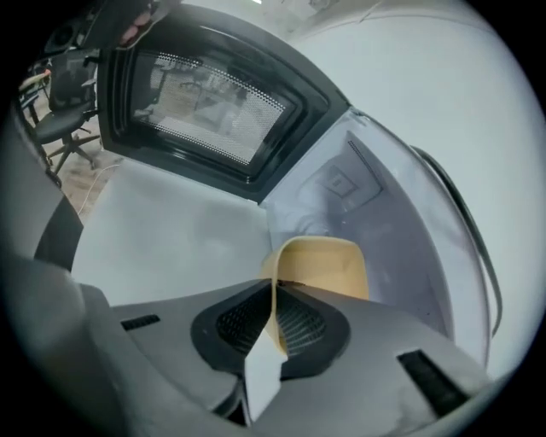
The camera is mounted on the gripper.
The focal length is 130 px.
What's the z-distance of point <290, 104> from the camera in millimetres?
138 mm
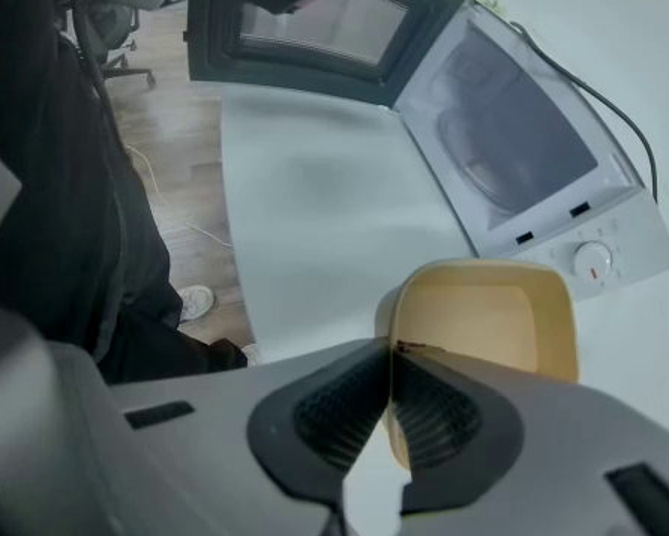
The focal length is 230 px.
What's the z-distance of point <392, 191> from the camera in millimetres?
312 mm
